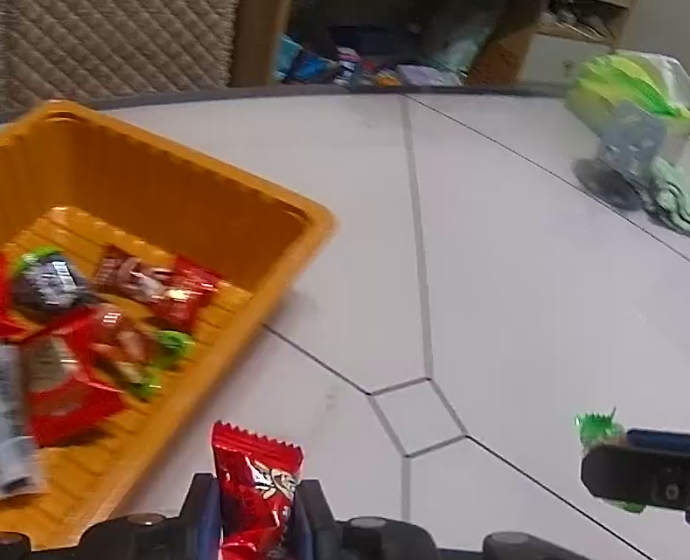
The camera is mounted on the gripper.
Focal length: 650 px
In terms of distance to the camera, which is greater: point (212, 183) or point (257, 101)?
(A) point (212, 183)
(B) point (257, 101)
Answer:
(B) point (257, 101)
Given point (682, 113) and point (29, 414), return the one farther from the camera.
(A) point (29, 414)
(B) point (682, 113)
Answer:
(B) point (682, 113)
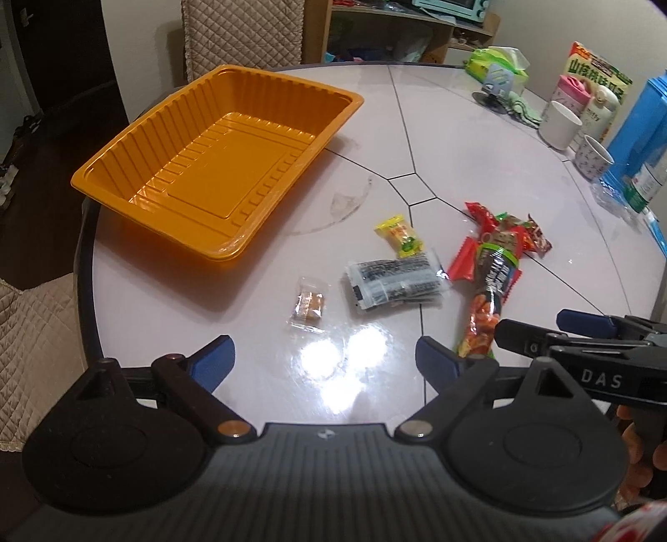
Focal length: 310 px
In terms of distance to the camera, which is greater: point (177, 348) or point (544, 76)?
(A) point (177, 348)
(B) point (544, 76)
Answer:
(B) point (544, 76)
Given point (456, 109) and point (412, 239), return the one farther from the camera.
(A) point (456, 109)
(B) point (412, 239)
Answer:
(A) point (456, 109)
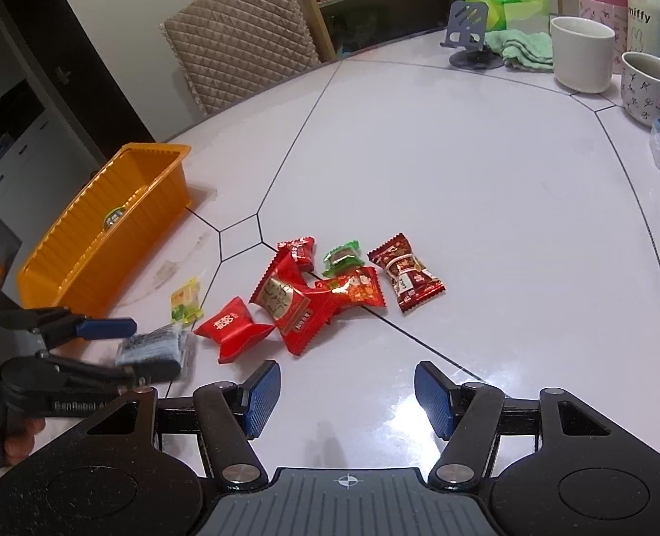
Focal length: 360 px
In terms of distance to the camera, which is greater: point (193, 50) or point (148, 304)?
(A) point (148, 304)
(B) point (193, 50)
Answer:
(B) point (193, 50)
Given point (198, 458) and point (161, 234), return the one farther from the camera.
(A) point (198, 458)
(B) point (161, 234)
Answer:
(B) point (161, 234)
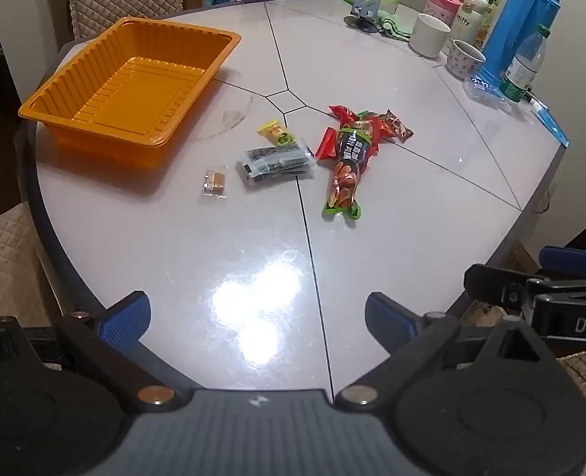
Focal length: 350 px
In terms of distance to the camera, which is greater: point (378, 115) or point (413, 18)?
(A) point (413, 18)
(B) point (378, 115)
Answer:
(A) point (413, 18)
